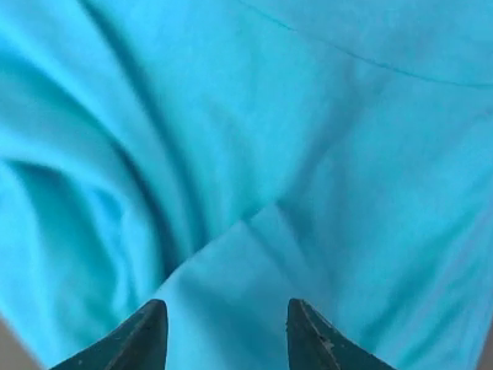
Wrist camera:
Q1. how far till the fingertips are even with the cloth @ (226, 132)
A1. 7.4 cm

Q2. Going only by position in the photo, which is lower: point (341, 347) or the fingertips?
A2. point (341, 347)

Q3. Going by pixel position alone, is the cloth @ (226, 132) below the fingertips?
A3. no

